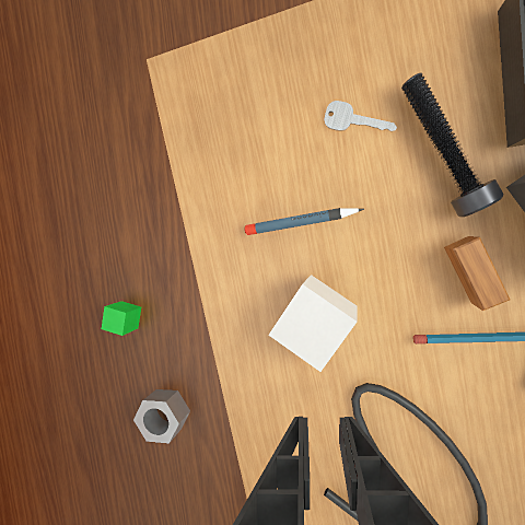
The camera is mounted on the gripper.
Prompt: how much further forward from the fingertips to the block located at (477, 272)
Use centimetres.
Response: 9.3

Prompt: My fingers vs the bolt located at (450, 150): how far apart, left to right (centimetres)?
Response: 9.1 right

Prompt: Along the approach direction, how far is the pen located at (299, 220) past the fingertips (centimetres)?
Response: 13.3

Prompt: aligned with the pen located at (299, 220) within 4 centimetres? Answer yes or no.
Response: No

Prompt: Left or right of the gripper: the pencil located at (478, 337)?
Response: right

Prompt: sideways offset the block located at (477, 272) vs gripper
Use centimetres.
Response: 11.0 right

